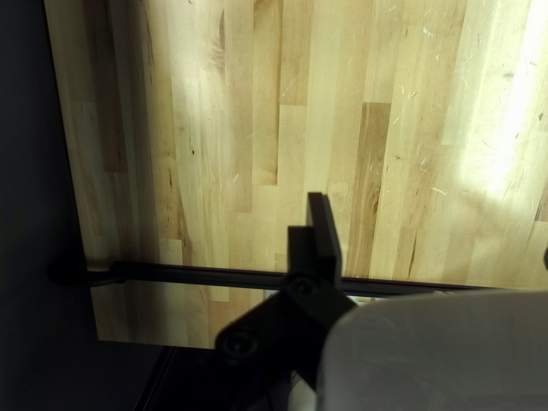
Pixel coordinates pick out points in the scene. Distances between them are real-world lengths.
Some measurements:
How long would a straight line from the point at column 506, row 129 to the point at column 77, row 294 be? No need to be exact. approximately 68 cm
depth of the point at column 77, row 294
No need to be exact. approximately 66 cm
Given 110 cm, is the point at column 501, row 264 nearer the camera than that? yes
Next, the distance between the point at column 96, row 388 and the point at column 501, row 264. No need to be exact. approximately 71 cm
Not the pixel distance, the real one: how far is the point at column 325, row 84 from the point at column 276, row 93? No need to be exact. approximately 6 cm
From where this photo was taken, how far away is the point at column 488, row 196? No need to be exact. approximately 54 cm
